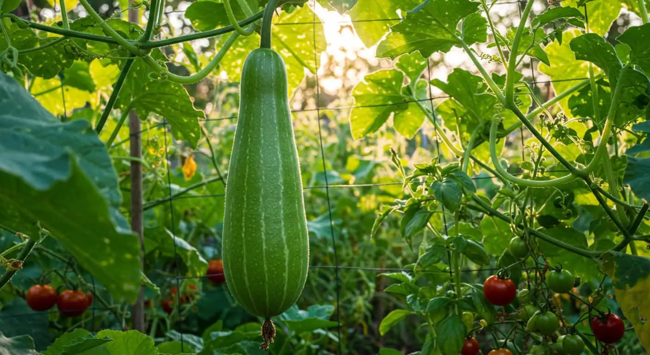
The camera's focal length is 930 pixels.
how far is it the wooden post seen at (136, 195) to the tomato cluster seen at (60, 299)
Use a full sentence. -> The vector from the wooden post seen at (136, 195) to the tomato cluster seen at (60, 299) has a length of 0.9 ft.
How wide should I open the fingers to get around the cucuzza squash seen at (266, 198)? Use a full sentence. -> In reality, the cucuzza squash seen at (266, 198) is 0.3 ft wide.
how long is the cucuzza squash seen at (266, 198) actually, not in the image
Use a full sentence. -> Physically, the cucuzza squash seen at (266, 198) is about 1.3 ft in length.
Estimate the actual length of the tomato cluster seen at (60, 299). Use a full sentence. -> The real-world length of the tomato cluster seen at (60, 299) comes to approximately 0.4 ft.
Work out which of the cucuzza squash seen at (266, 198) and the wooden post seen at (136, 195) is closer to the camera. Use a full sentence. -> Weighing the cucuzza squash seen at (266, 198) against the wooden post seen at (136, 195) for camera distance, the nearer is the cucuzza squash.
